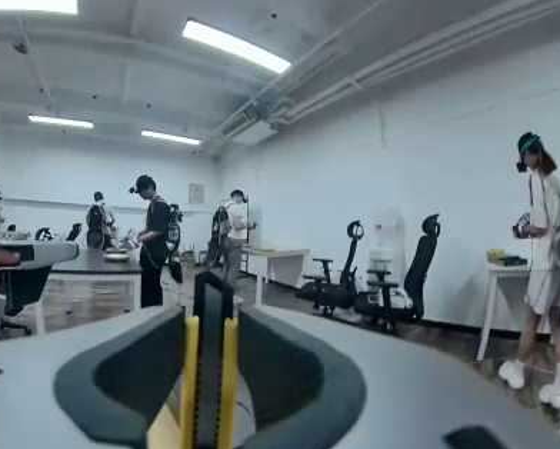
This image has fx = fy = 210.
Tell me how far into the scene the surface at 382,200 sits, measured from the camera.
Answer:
104.3 inches
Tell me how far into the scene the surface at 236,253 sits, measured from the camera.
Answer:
113.7 inches
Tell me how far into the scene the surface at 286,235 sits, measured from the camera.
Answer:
150.2 inches
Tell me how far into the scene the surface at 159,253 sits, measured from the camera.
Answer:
71.8 inches
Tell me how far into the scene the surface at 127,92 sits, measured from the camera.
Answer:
104.3 inches
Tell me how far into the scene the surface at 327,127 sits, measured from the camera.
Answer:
123.9 inches
